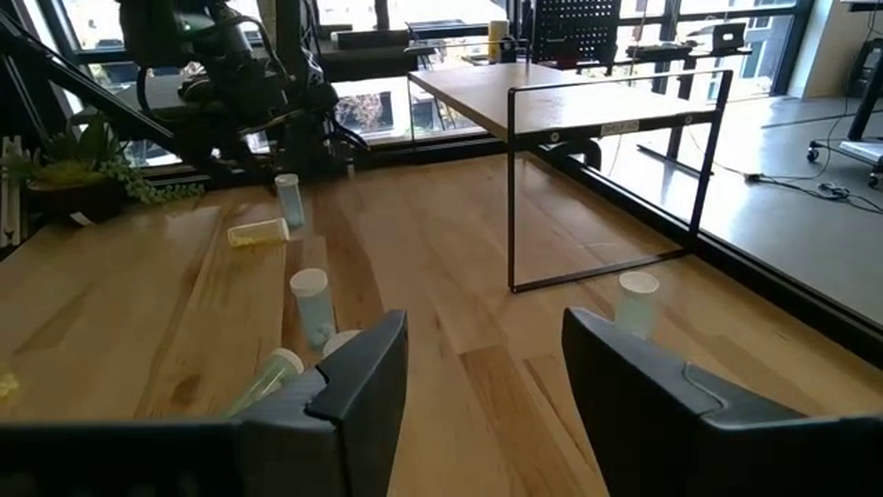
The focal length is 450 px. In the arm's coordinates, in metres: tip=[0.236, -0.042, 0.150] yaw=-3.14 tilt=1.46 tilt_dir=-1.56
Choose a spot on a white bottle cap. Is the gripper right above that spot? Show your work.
White bottle cap: at (308, 282)
Going straight down, the gripper lands: below the picture
Error right in the picture ≈ -0.121 m
Error up in the picture ≈ 0.192 m
Picture right, in the arm's axes = (cos(yaw), sin(yaw)) = (cos(-3.14), sin(-3.14)) = (-1.000, -0.002)
Picture up, in the arm's axes = (-sin(yaw), cos(yaw)) = (0.002, -1.000)
Move = error right × picture right + error up × picture up = -0.121 × (-1.000, -0.002) + 0.192 × (0.002, -1.000) = (0.121, -0.192) m
Goal = tip + move = (0.236, -0.042) + (0.121, -0.192) = (0.357, -0.234) m
Length of the move = √(0.121² + (-0.192)²) = 0.227 m
Lined up (within 0.02 m)? 0.227 ≥ 0.02, so no
